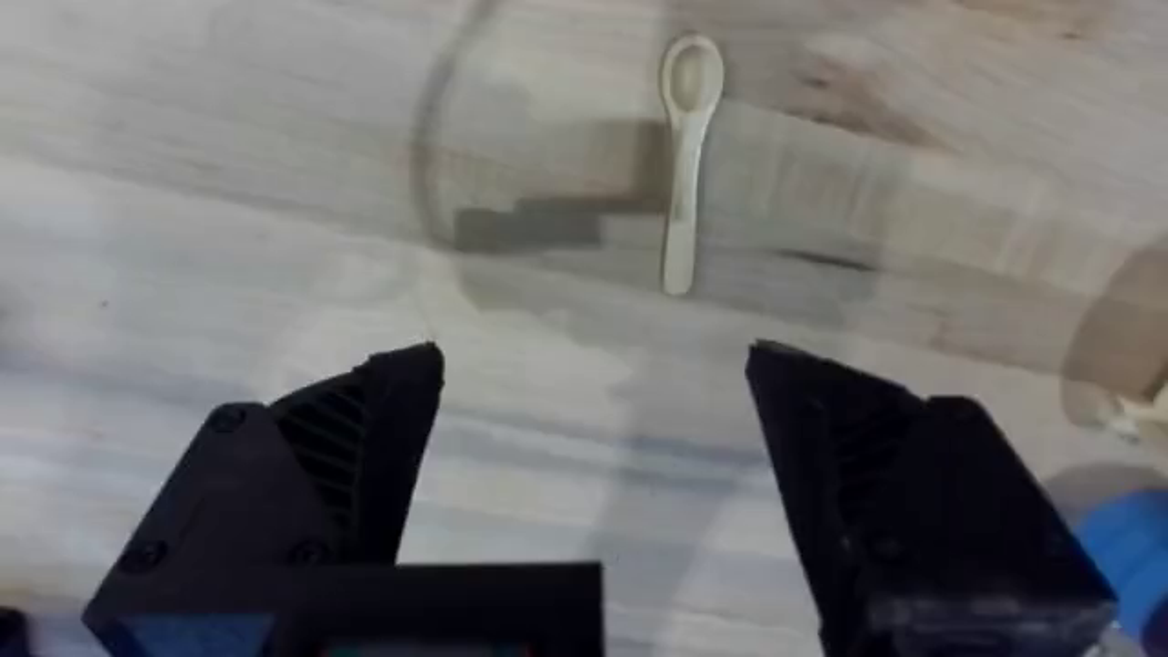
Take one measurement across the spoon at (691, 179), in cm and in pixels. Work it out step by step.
Physical size ≈ 11.1 cm
Opposite edges: (691, 35), (691, 289)
Size in pixels = 289 − 35 = 254 px
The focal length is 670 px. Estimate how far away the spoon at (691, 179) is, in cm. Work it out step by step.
Distance = focal length × physical size ÷ size in pixels = 670 × 11.1 ÷ 254 = 29.3 cm
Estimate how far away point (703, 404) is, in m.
0.344
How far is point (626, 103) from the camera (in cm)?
28.1
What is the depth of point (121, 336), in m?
0.316
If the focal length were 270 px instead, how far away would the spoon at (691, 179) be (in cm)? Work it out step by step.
Distance = focal length × physical size ÷ size in pixels = 270 × 11.1 ÷ 254 = 11.8 cm
